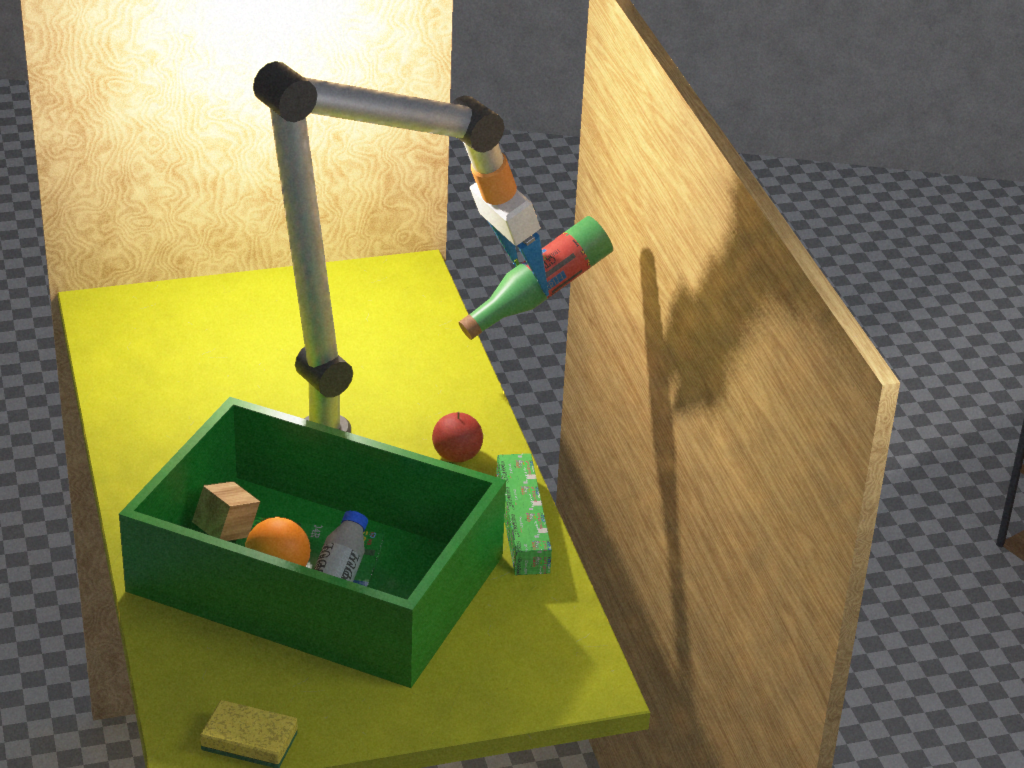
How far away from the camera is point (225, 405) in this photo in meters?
2.718

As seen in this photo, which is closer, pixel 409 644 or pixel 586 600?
pixel 409 644

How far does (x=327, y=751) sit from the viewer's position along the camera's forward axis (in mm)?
2406

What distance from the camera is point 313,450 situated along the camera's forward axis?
8.880ft

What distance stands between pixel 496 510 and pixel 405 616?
0.234 meters

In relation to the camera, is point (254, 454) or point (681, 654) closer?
point (254, 454)

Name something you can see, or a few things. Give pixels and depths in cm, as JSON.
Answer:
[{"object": "box", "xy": [524, 515], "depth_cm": 269.3}, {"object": "block", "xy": [225, 511], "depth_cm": 262.7}]

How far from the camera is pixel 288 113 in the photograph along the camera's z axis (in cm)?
249.8

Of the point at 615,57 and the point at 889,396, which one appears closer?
the point at 889,396

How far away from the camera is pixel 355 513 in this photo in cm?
260.9

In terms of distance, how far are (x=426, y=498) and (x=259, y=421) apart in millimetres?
235

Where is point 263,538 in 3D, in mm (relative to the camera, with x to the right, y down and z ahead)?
(-292, 181, 2555)

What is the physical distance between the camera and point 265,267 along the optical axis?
10.481 ft

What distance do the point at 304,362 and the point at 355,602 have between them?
0.426 meters

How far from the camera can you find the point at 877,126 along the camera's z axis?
516.6cm

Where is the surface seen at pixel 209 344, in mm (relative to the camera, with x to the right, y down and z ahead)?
(-422, -55, 3033)

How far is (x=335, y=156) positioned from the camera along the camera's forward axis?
10.229 ft

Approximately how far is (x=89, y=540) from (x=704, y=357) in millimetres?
1118
